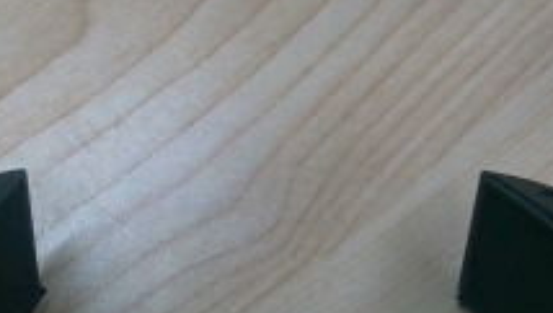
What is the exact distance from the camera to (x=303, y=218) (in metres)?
0.11

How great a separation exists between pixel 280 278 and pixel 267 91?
41mm

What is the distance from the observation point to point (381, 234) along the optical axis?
0.11m

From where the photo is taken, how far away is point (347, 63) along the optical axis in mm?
129

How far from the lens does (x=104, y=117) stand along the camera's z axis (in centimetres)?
11.5

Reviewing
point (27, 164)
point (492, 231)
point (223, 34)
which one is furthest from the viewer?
point (223, 34)

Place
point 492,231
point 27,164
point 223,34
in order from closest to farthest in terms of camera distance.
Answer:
point 492,231, point 27,164, point 223,34

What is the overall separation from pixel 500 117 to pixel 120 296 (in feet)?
0.28

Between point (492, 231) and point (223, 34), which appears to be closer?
point (492, 231)

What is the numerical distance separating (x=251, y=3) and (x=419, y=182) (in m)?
0.06

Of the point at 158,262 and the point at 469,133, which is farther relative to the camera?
the point at 469,133

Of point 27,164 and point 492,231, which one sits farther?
point 27,164

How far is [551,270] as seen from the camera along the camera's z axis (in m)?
0.08

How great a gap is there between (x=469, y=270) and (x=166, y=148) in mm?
61

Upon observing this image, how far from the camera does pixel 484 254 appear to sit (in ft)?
0.29

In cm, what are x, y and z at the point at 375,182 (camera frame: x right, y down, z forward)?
(1.9, 0.5, 11.4)

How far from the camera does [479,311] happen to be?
0.330 ft

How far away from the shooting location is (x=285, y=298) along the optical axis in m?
0.10

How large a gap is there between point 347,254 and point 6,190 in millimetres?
61

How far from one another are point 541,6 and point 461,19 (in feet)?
0.07

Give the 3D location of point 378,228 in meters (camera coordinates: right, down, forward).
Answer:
(0.019, 0.014, 0.109)

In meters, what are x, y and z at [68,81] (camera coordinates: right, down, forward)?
(-0.045, -0.016, 0.118)

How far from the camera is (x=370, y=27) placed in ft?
0.44
